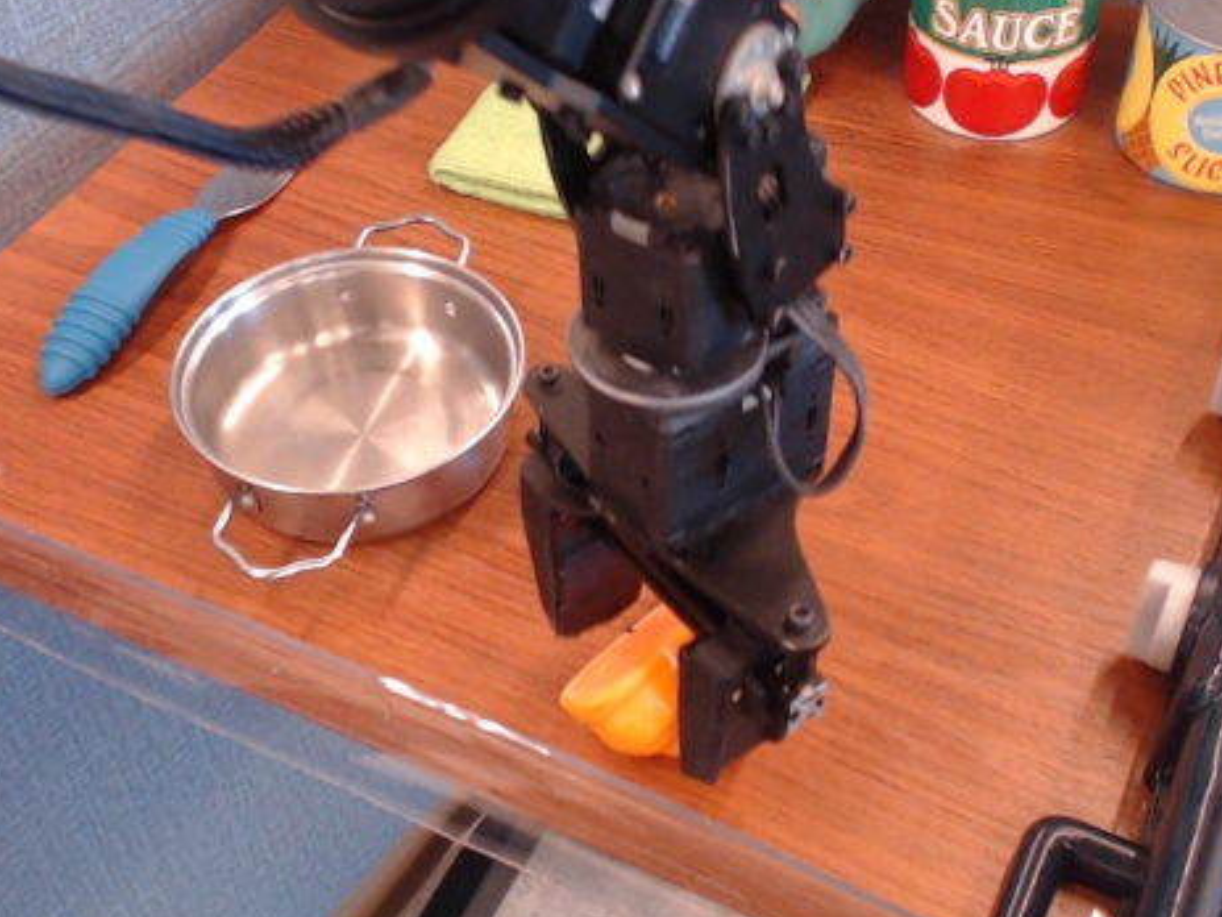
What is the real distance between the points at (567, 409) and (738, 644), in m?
0.070
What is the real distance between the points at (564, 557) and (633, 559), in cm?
2.5
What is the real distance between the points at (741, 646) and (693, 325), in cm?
7.6
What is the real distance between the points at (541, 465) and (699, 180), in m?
0.101
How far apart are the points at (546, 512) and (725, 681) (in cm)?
6.6
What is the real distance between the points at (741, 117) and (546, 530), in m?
0.146
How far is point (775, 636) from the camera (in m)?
0.318
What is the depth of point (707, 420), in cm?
31.6
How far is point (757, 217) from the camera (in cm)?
27.7
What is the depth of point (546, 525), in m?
0.374
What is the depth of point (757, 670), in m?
0.332
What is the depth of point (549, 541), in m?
0.377
